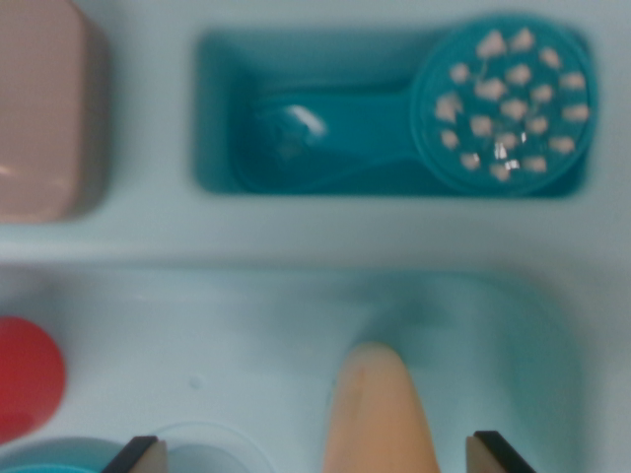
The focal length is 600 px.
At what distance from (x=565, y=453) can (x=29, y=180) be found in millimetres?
138

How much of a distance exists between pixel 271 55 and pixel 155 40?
30 mm

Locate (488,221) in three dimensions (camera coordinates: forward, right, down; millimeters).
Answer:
(139, 39, -5)

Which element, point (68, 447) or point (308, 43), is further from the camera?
point (68, 447)

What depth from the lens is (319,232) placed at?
139 mm

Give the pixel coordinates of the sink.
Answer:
(246,325)

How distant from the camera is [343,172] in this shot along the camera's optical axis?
16.7 cm

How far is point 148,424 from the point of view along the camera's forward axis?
0.201m

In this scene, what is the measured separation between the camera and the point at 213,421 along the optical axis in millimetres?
201

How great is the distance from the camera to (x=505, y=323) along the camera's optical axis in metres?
0.188

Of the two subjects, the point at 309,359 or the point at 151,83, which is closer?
the point at 151,83

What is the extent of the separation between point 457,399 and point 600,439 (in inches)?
2.56

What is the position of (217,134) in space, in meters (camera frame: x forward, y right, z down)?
(0.158, -0.027, -0.029)

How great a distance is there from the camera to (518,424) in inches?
7.15

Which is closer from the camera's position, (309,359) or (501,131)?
(501,131)

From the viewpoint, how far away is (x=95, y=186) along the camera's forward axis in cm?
13.2

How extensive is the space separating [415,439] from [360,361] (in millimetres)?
45

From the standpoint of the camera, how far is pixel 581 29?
138mm
